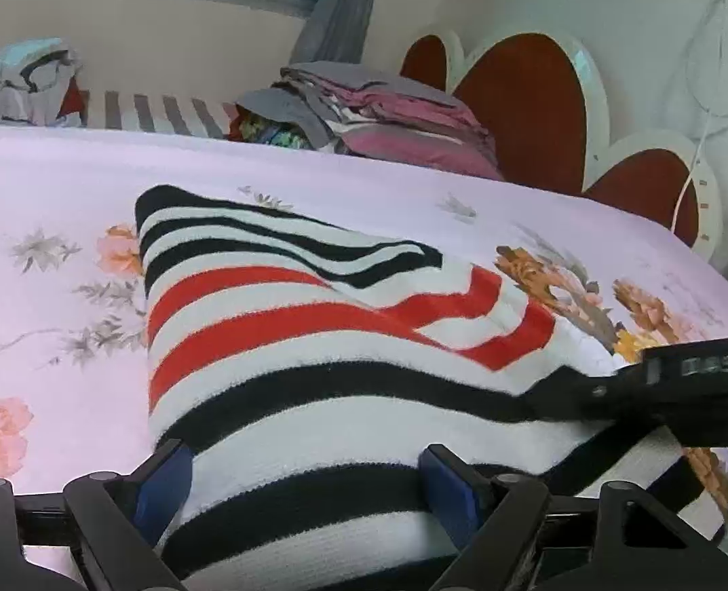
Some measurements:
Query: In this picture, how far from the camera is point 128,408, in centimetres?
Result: 20.3 cm
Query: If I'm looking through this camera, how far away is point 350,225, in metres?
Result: 0.429 m
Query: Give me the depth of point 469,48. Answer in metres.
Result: 1.647 m
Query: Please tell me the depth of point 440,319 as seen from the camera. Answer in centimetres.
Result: 24.5 cm
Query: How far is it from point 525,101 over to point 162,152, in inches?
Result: 49.1 in
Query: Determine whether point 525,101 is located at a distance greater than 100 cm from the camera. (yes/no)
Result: yes
